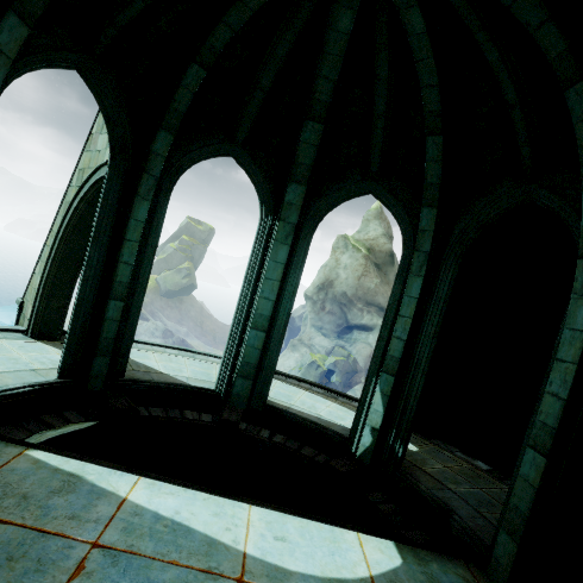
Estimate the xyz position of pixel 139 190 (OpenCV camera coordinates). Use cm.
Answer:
(-300, -197, 750)

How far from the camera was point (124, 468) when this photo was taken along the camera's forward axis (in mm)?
5678

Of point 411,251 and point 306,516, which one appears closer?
point 306,516

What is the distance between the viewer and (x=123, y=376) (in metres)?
8.49

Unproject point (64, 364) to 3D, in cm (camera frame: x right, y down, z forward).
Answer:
(-456, 148, 751)

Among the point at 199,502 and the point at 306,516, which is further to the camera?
the point at 306,516

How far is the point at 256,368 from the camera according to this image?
29.6 feet

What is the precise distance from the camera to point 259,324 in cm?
896

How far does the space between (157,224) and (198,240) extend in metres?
73.3

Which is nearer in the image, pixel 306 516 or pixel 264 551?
pixel 264 551

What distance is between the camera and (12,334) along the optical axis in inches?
375

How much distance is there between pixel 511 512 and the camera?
5.15m

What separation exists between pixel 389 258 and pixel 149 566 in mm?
53824

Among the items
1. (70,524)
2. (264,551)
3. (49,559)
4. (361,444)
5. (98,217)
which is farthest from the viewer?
(361,444)

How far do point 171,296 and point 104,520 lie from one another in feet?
235

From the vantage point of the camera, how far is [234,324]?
9.37m

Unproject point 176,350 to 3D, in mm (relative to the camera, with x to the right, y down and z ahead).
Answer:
(-3834, 1972, 12530)

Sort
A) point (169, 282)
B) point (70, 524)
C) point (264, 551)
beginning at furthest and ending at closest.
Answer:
1. point (169, 282)
2. point (264, 551)
3. point (70, 524)

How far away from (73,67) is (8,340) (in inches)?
255

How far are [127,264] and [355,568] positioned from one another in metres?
6.50

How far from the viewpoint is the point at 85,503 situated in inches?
176

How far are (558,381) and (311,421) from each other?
217 inches

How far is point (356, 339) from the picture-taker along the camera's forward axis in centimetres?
5190
